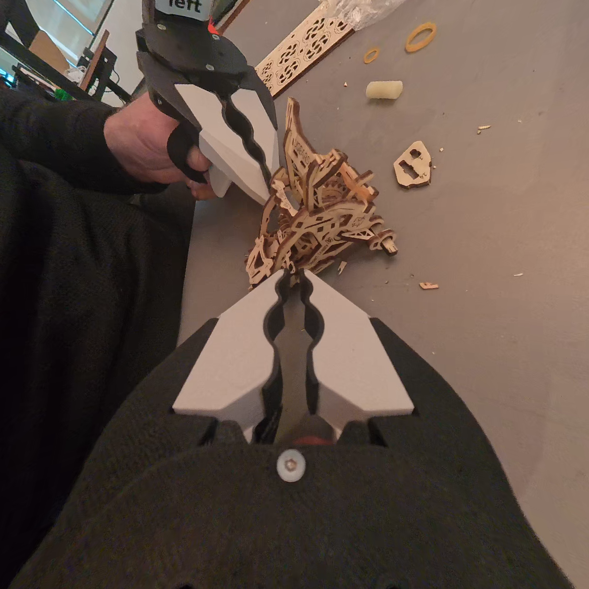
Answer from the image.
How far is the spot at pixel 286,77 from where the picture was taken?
Roughly 27.5 cm.
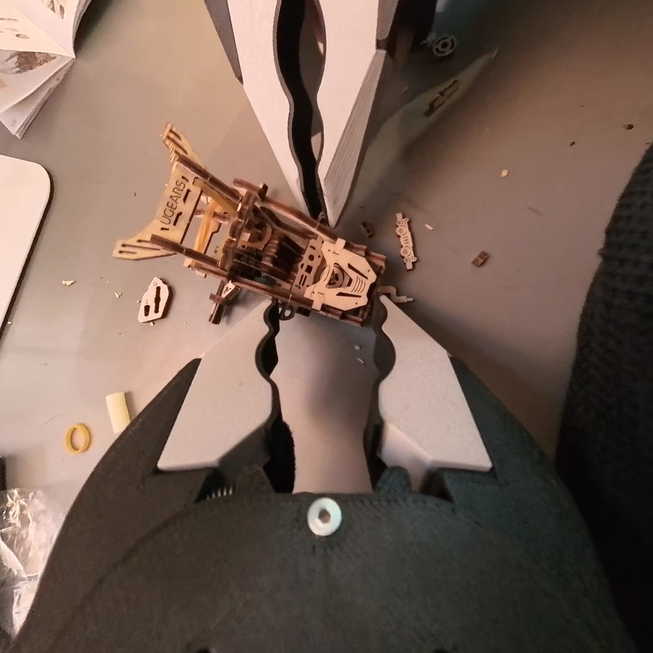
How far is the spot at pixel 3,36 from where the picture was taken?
Roughly 22.5 cm.
